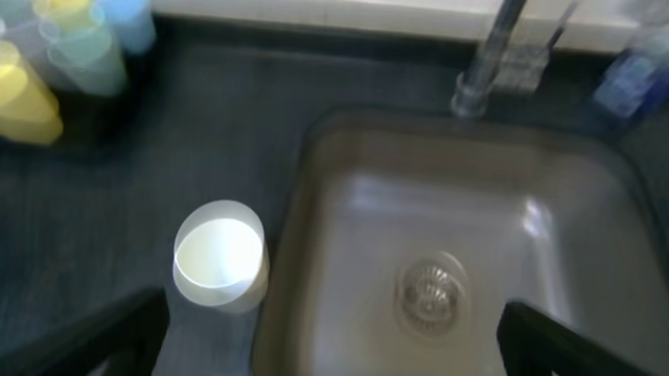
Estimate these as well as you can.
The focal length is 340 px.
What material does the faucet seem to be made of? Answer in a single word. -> Metal
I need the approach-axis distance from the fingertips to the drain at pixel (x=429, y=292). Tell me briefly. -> 20.0 cm forward.
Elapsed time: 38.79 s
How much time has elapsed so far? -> The elapsed time is 38.79 seconds.
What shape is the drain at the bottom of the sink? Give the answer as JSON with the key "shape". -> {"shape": "round"}
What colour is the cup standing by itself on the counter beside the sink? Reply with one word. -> White
